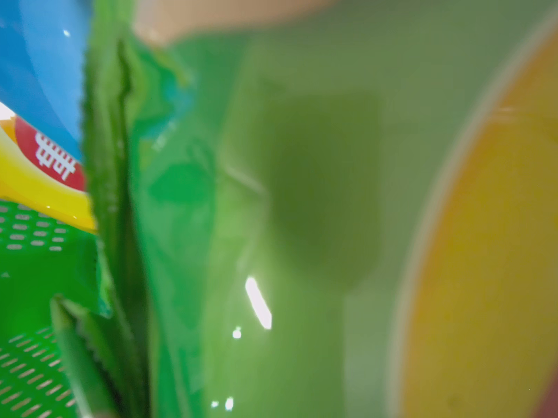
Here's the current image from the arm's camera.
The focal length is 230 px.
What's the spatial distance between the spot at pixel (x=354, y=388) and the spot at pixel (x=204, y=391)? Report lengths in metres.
Somewhere around 0.047 meters.
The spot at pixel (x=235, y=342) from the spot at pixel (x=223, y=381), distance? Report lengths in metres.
I get 0.014 meters.
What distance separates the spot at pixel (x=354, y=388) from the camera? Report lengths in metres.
I'd say 0.073 meters.
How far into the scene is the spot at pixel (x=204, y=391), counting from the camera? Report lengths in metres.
Somewhere near 0.063 meters.
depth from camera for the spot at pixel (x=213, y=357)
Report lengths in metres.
Somewhere near 0.061 meters.
